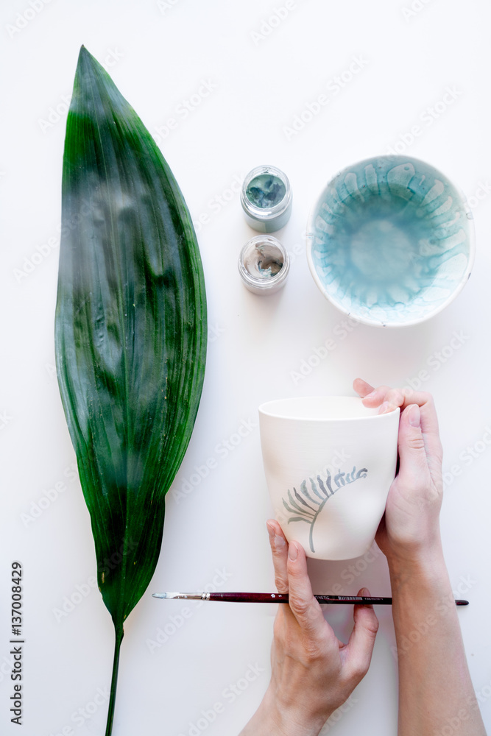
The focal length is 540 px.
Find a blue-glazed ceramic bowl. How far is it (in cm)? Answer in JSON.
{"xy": [391, 241], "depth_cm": 38.5}
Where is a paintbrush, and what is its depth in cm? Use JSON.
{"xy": [280, 599], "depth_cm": 34.5}
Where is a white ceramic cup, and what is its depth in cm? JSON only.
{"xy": [328, 471], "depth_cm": 29.5}
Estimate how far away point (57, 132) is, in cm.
41.2
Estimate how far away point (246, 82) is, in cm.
40.2
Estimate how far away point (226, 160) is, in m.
0.404
